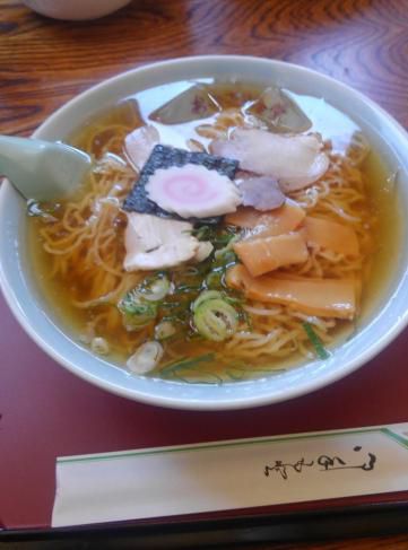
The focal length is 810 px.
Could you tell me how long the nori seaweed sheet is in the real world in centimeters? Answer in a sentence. The longest measurement of the nori seaweed sheet is around 6.2 centimeters.
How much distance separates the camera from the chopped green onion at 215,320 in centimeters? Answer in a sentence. The chopped green onion at 215,320 lies at roughly 38.0 centimeters from the camera.
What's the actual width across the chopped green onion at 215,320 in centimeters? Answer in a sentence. The real-world width of the chopped green onion at 215,320 is close to 2.3 centimeters.
